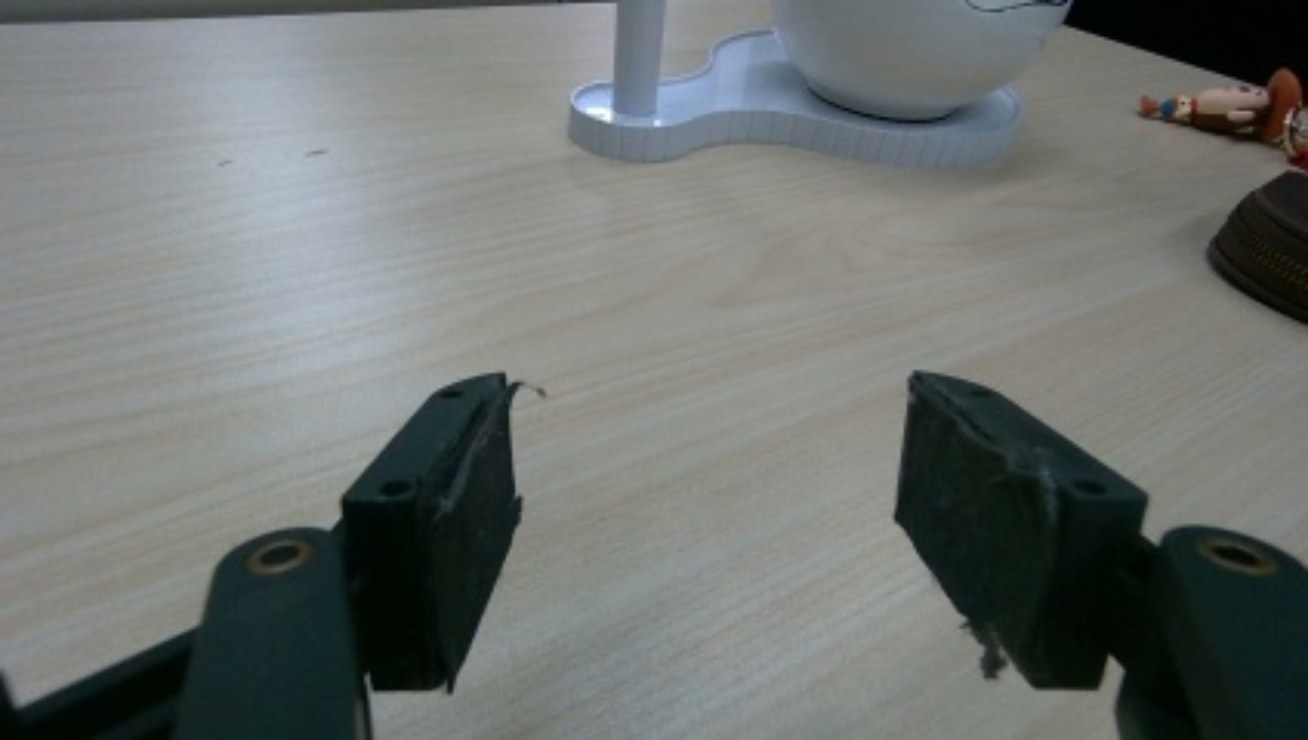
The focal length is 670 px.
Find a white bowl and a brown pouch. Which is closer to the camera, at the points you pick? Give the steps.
White bowl: at (902, 57), depth ≈ 27.9 cm
Brown pouch: at (1260, 242), depth ≈ 24.9 cm
Compare the depths: 24.9 < 27.9
Closer: brown pouch
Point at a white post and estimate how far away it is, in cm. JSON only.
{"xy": [637, 50], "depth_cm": 28.0}
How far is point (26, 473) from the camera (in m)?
0.141
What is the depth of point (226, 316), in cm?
18.6
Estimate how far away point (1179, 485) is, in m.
0.174
